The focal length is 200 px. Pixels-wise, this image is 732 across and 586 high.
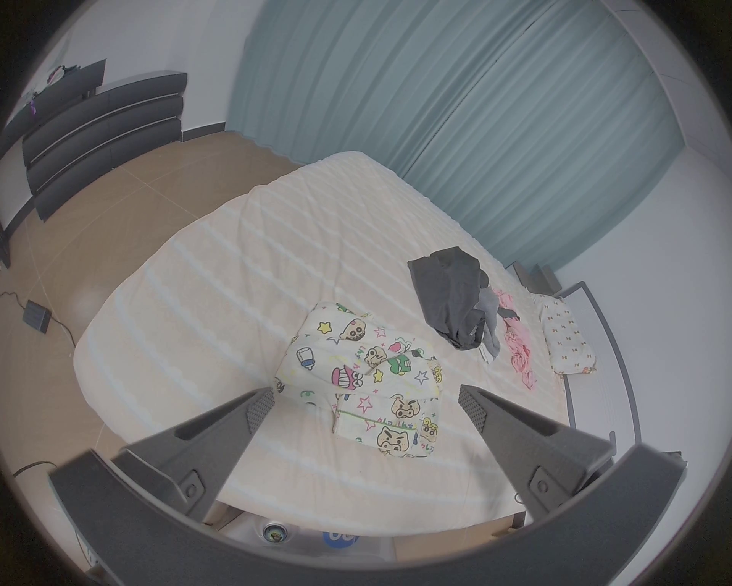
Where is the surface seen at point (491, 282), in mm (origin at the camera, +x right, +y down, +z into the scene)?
(651, -53, 925)

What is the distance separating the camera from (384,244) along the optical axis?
0.611m

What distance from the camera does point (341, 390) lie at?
0.270m

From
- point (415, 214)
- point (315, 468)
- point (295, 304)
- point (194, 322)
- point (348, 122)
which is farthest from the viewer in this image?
point (348, 122)

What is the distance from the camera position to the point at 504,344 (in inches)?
27.17

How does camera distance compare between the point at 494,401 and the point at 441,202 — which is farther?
the point at 441,202

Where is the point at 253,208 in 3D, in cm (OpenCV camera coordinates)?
(-27.8, -21.0, 43.0)

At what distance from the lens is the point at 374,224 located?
650 millimetres

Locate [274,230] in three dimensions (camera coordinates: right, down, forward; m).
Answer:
(-0.214, -0.147, 0.426)

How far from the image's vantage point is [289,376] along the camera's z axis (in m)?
0.261

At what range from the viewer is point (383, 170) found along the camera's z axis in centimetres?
104.7

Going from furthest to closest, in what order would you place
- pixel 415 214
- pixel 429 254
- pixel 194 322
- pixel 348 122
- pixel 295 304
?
pixel 348 122 > pixel 415 214 > pixel 429 254 > pixel 295 304 > pixel 194 322

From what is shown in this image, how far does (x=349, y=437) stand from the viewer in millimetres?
256

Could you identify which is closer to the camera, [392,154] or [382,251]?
[382,251]

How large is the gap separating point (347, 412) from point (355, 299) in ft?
0.768

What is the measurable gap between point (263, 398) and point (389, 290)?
0.443m

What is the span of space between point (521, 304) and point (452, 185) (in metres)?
0.970

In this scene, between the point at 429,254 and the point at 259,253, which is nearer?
the point at 259,253

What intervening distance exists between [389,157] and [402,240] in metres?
1.010

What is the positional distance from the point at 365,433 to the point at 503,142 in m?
1.704

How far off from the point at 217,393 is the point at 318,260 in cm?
32.5

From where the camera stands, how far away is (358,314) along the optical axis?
41.9cm

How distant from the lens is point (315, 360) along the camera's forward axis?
272mm
